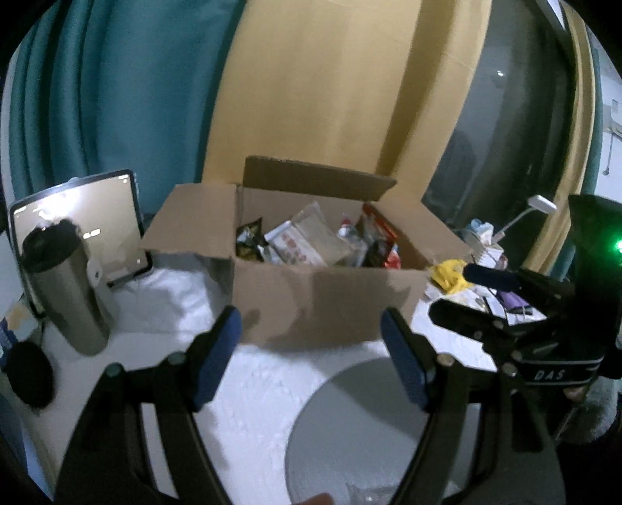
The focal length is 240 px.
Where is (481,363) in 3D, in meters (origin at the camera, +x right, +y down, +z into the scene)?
(0.322, 0.209, 0.324)

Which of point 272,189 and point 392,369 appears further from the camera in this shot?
point 272,189

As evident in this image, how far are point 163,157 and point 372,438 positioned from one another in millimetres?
520

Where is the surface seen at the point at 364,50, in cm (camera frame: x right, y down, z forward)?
(9.6, -35.1, 29.8)

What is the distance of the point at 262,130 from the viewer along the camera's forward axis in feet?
1.154

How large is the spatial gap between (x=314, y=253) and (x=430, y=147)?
1.056 ft

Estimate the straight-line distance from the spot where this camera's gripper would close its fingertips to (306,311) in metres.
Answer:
0.142

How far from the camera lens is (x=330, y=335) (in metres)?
0.294

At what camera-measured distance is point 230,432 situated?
187mm

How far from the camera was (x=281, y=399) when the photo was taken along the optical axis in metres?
0.240

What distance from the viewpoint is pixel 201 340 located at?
0.269 feet

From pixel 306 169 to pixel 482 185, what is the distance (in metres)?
1.080

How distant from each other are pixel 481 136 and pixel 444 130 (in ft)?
1.907

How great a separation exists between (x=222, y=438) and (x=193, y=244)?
0.698 ft

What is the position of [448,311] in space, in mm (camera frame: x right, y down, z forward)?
(84, 36, 123)

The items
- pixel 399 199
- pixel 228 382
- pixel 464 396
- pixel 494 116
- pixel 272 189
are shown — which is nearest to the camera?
pixel 464 396

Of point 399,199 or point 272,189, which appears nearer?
point 272,189

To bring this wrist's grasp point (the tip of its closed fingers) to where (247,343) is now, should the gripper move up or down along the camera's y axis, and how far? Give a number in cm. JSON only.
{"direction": "down", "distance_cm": 7.6}

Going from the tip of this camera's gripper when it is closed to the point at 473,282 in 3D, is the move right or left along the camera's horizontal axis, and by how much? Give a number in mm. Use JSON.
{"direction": "right", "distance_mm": 157}

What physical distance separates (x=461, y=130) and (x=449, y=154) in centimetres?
11.6

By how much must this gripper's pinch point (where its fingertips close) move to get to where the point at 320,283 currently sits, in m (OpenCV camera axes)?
(0.012, 0.001, 0.129)

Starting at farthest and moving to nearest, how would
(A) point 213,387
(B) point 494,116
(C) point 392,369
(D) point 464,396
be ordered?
(B) point 494,116
(C) point 392,369
(A) point 213,387
(D) point 464,396

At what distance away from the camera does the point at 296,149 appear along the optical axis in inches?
15.50

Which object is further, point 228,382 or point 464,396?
point 228,382

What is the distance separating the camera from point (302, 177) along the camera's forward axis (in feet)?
1.261

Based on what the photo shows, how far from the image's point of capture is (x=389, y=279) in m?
0.287

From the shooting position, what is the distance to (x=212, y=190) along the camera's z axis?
14.25 inches
